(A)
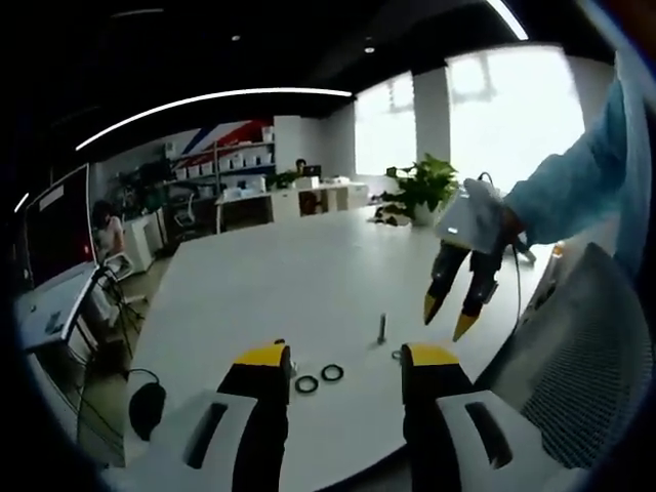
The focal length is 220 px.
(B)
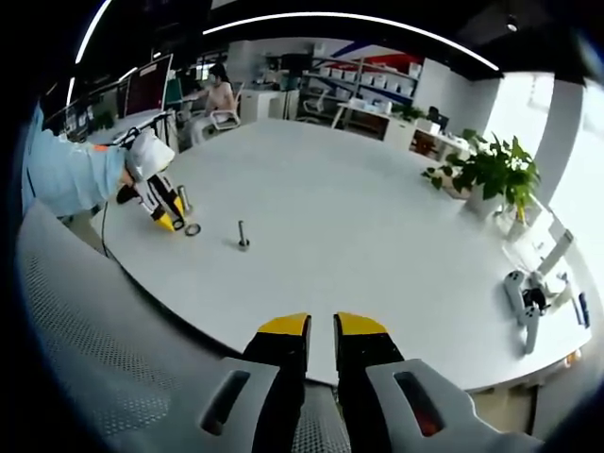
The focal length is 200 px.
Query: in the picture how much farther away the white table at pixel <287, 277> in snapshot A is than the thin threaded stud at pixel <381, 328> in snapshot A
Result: About 0.247 meters.
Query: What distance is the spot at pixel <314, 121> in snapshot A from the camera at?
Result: About 5.423 meters.
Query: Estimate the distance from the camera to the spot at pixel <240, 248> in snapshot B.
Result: About 0.332 meters.
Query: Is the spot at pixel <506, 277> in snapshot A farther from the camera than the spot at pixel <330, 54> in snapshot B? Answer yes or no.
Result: No.
